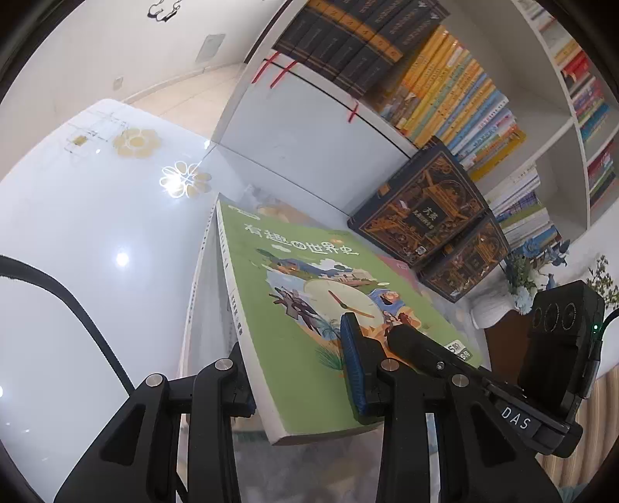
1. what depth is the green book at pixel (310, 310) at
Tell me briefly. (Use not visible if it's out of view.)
Maybe 130 mm.
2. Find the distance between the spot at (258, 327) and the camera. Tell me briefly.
Around 95 mm.
